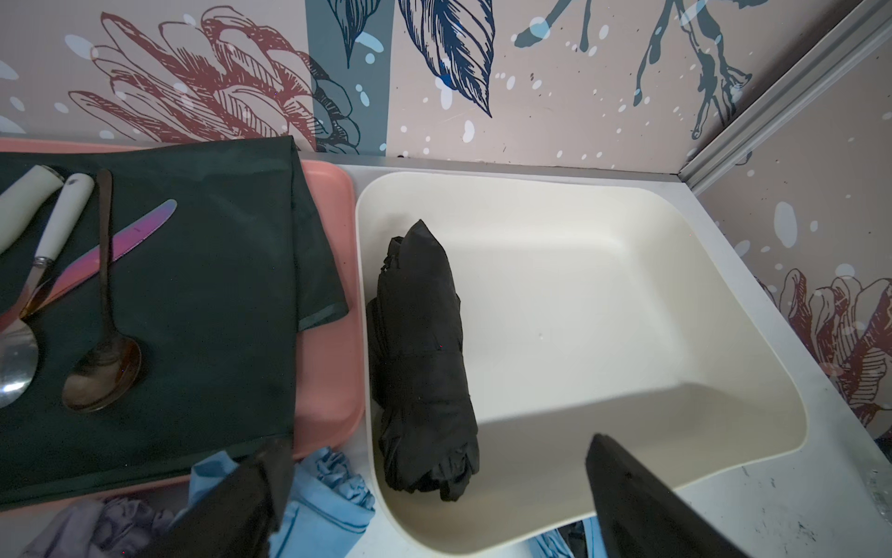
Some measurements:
1. Hey, how wide's the black umbrella located at x=421, y=356, in centimetres? No need to be exact.
roughly 7 cm
2. Given the storage box located at x=579, y=315 and the black umbrella located at x=421, y=356, return the one closer to the camera.
the black umbrella
3. Tell me how far into the scene the pink tray located at x=333, y=242 sits, measured from the camera. In centimetres, please. No need to be exact.
roughly 31 cm
